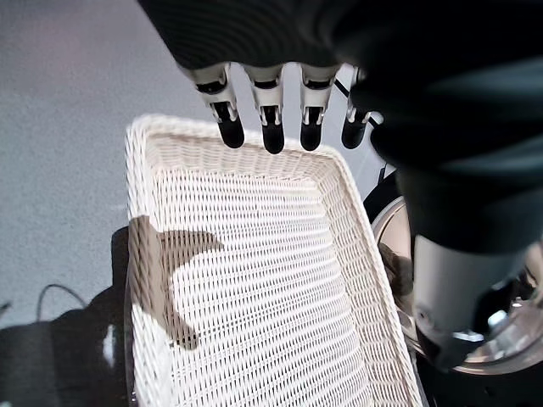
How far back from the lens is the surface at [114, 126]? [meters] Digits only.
0.325

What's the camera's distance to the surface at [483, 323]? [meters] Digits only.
0.074

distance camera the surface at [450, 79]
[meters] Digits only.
0.046

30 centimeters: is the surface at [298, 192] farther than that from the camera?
yes

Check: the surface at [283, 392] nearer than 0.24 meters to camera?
no

